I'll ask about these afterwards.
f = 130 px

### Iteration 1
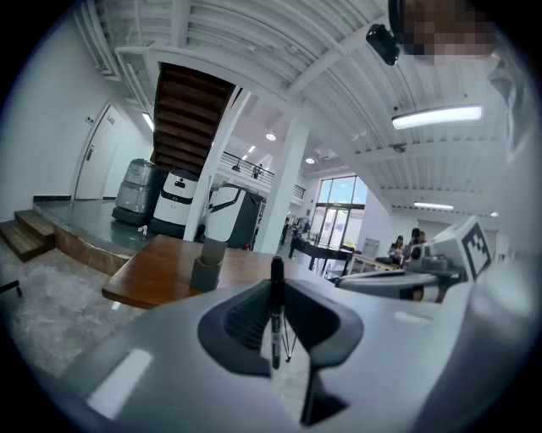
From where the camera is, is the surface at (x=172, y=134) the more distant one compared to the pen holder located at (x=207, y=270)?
yep

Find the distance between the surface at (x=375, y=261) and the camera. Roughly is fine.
roughly 2.3 m

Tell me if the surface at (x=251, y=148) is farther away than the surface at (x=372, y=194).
yep

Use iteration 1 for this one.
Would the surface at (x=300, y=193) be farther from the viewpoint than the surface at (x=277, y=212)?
yep

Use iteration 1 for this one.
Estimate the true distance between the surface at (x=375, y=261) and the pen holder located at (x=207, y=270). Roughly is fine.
roughly 3.2 m


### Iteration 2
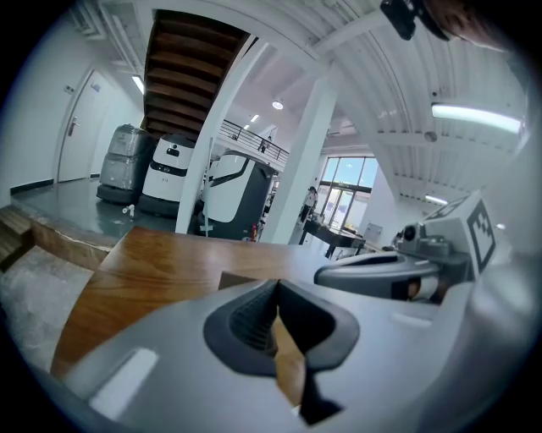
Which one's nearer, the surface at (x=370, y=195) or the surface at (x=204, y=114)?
the surface at (x=204, y=114)

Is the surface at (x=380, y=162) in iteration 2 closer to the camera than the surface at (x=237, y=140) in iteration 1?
yep

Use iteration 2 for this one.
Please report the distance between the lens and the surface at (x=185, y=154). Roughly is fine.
roughly 1.3 m

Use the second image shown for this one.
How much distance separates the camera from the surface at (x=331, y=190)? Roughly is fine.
roughly 7.0 m

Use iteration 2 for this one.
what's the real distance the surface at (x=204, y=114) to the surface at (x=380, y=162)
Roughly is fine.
roughly 3.7 m

